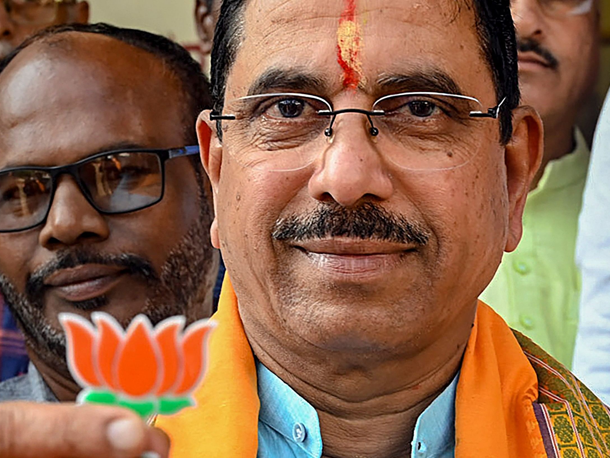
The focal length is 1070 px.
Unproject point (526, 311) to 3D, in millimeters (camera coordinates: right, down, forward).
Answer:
(580, 216, 2808)

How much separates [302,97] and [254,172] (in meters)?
0.15

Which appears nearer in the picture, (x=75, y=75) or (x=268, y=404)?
(x=268, y=404)

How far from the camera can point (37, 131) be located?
240 cm

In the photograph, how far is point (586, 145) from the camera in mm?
3265

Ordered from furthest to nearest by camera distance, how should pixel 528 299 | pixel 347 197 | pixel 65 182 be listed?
pixel 528 299 > pixel 65 182 > pixel 347 197

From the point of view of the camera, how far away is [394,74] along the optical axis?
68.9 inches

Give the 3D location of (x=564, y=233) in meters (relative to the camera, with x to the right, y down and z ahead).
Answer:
(0.72, 0.01, 2.99)

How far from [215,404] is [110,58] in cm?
108

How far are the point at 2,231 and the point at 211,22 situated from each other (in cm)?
132

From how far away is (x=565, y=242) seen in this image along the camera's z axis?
296cm

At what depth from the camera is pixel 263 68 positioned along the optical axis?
181 centimetres

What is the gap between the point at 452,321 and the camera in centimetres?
183

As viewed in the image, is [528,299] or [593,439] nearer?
[593,439]

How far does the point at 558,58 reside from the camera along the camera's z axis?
9.71 ft

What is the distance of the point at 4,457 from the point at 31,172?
1183mm

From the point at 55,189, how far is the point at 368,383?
90 cm

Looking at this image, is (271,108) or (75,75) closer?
(271,108)

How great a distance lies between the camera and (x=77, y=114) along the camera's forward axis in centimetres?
241

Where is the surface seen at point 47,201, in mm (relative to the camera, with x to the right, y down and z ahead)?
(-564, -59, 2335)

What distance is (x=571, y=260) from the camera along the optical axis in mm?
2929

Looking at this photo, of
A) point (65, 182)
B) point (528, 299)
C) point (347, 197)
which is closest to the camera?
point (347, 197)

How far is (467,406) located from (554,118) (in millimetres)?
1392
